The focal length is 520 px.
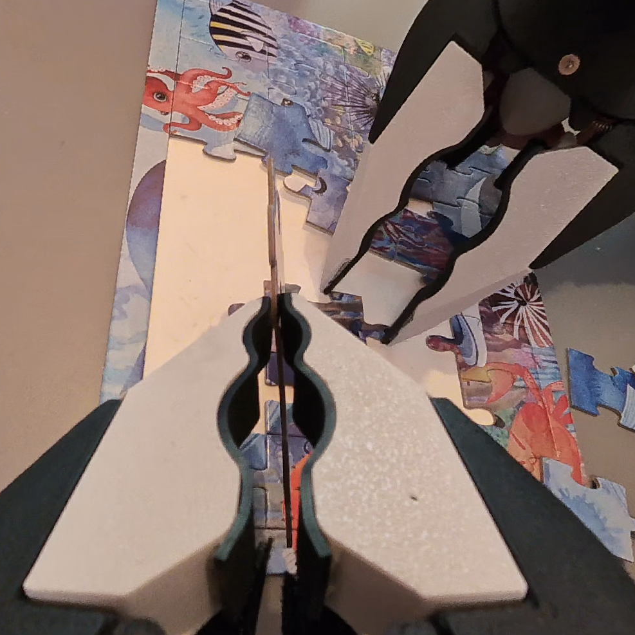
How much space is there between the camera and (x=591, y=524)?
0.231m

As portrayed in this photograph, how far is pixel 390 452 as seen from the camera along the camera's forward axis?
0.083 m

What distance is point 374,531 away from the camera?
7.0cm

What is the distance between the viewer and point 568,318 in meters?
0.292

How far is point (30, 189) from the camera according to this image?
0.199 meters

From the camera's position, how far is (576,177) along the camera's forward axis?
0.184 meters

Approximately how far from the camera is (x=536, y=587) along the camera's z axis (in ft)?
0.210

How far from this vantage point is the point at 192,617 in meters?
0.067
